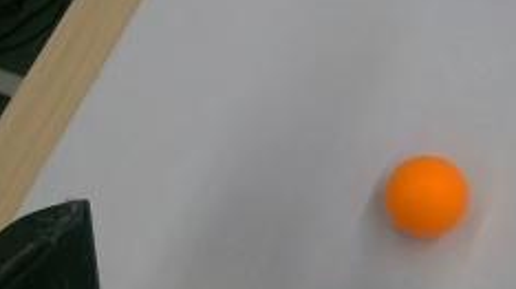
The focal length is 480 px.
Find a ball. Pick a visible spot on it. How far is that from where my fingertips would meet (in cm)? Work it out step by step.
Where the fingertips would meet: pixel (329, 217), depth ~ 11.4 cm
Ball: pixel (426, 195), depth ~ 22.5 cm
Ahead = object depth - fingertip depth = 22.5 - 11.4 = 11.1 cm
Right of the fingertips ~ 5.5 cm
Down from the fingertips ~ -0.3 cm
Straight-line distance = sqrt(ahead**2 + right**2 + down**2) = sqrt(11.1**2 + 5.5**2 + (-0.3)**2) = 12.4 cm
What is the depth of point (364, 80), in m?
0.300
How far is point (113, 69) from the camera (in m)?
0.367
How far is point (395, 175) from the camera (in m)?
0.238
